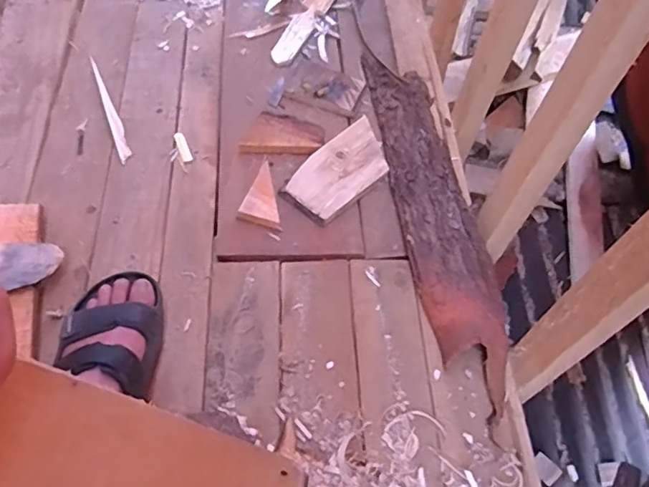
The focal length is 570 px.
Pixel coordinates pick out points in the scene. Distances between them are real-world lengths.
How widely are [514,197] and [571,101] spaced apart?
0.154 meters

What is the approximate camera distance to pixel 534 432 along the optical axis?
1.142 metres

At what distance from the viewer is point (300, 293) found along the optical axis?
2.351 ft

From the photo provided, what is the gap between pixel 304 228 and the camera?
0.754 meters

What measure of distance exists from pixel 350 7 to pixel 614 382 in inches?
37.19

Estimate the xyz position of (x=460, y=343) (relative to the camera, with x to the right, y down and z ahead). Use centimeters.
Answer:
(15.9, 11.6, 66.2)

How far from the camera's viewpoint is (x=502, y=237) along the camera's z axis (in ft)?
2.474

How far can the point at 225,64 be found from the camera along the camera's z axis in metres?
0.917

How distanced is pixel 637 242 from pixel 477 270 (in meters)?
0.257

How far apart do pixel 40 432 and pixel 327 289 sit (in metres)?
0.536

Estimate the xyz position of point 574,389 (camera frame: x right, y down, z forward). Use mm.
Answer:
(529, 309, 1202)

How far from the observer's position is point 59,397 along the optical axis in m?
0.202

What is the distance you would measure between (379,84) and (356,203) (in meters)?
0.225

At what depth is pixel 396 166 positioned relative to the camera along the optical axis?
31.40 inches

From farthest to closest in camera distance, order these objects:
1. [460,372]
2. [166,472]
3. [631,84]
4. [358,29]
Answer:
[631,84] > [358,29] > [460,372] > [166,472]

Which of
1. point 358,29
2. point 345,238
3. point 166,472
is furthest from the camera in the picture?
point 358,29

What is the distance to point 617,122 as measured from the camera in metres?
1.408

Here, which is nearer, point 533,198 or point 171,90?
point 533,198

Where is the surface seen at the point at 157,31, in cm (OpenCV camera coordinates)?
(-27.4, -34.9, 93.6)

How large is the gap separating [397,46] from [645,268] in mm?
647

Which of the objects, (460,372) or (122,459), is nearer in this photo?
(122,459)

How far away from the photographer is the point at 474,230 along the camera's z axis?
0.734 m

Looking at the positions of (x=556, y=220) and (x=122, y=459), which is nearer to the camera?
(x=122, y=459)
